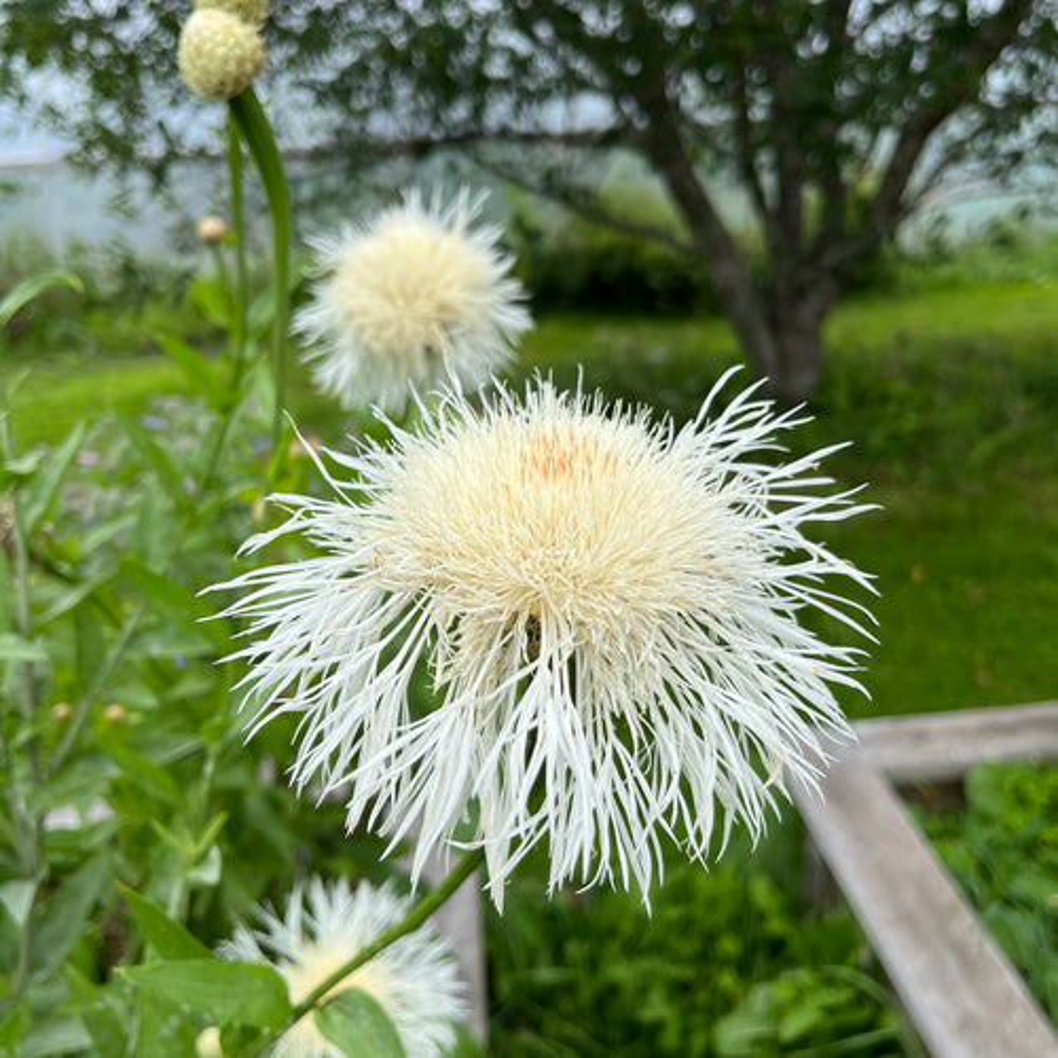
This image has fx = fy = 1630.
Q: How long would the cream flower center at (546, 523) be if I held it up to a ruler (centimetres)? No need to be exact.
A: 5 centimeters.
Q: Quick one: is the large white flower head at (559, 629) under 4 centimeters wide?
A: No.
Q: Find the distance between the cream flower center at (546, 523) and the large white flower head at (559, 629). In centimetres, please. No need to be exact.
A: 2 centimeters.
